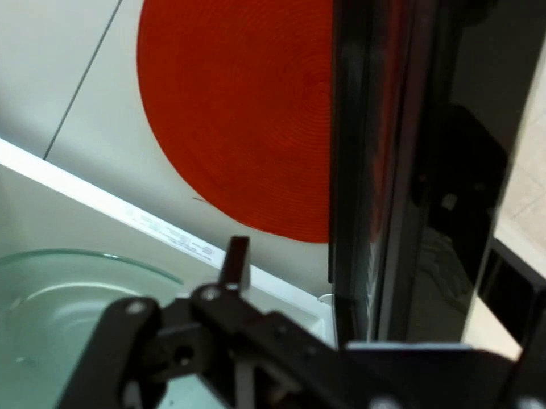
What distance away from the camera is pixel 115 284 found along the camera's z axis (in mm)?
484

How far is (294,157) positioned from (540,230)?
121.9 centimetres

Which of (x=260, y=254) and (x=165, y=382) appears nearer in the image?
(x=165, y=382)

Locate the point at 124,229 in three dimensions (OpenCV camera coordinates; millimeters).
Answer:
(-155, 27, 443)

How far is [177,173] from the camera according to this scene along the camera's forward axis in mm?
475

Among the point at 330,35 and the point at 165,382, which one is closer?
the point at 165,382

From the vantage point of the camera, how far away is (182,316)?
113 mm

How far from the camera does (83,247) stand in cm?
46.0

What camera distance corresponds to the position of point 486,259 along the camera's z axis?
5.65 inches

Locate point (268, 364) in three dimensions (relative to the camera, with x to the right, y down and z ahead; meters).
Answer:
(-0.001, 0.033, 0.084)

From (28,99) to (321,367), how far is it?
1.531ft

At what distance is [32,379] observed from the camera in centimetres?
53.9

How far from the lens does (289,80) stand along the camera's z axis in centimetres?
40.7

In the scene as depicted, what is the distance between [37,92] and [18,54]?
0.127ft

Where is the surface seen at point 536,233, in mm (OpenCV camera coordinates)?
(855, 93, 1332)

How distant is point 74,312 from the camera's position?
517 millimetres

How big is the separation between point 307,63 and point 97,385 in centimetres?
36.4

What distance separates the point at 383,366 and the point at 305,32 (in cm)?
35.2

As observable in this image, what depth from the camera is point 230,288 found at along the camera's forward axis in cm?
12.2

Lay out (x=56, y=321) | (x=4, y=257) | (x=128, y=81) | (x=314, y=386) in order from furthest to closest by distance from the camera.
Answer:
1. (x=56, y=321)
2. (x=4, y=257)
3. (x=128, y=81)
4. (x=314, y=386)

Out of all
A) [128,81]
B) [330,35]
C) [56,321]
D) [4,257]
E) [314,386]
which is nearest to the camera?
[314,386]

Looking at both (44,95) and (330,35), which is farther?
(44,95)

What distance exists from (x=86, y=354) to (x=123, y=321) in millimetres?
12
